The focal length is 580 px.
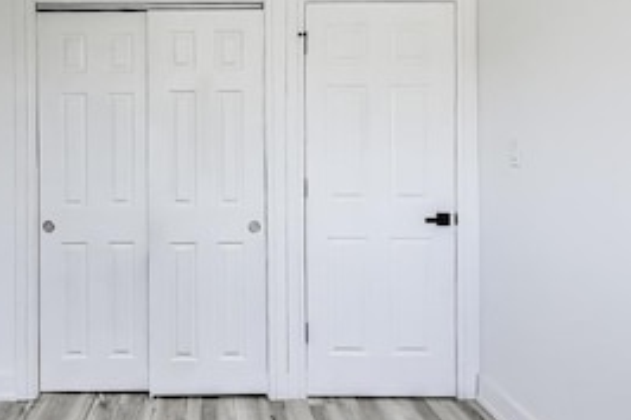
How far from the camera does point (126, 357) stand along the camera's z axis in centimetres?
302

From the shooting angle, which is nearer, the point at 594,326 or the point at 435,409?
the point at 594,326

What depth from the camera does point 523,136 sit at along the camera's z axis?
278 cm

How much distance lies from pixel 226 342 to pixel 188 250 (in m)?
0.52

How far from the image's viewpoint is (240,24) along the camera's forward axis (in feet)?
9.64

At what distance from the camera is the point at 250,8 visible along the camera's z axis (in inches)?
116

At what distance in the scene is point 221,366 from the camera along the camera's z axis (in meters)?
3.09

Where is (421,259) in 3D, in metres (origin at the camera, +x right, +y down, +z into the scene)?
(0.51, 0.24, 3.20)

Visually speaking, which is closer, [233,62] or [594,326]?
[594,326]

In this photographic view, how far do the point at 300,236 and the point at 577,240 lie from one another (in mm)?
1260

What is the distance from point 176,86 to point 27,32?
811 millimetres

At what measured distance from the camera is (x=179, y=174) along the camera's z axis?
297cm

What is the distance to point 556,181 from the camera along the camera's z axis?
2.54 meters

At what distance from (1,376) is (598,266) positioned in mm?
2754

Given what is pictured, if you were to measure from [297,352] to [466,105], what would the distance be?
1549 millimetres

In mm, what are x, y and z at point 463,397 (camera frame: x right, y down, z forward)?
(719, 945, 3256)

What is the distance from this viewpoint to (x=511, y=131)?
2.87 metres

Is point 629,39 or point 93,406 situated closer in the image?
point 629,39

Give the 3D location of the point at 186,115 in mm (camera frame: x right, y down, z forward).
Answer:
(-697, -505, 2943)

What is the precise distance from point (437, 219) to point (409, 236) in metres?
0.17

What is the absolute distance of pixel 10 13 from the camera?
8.90ft
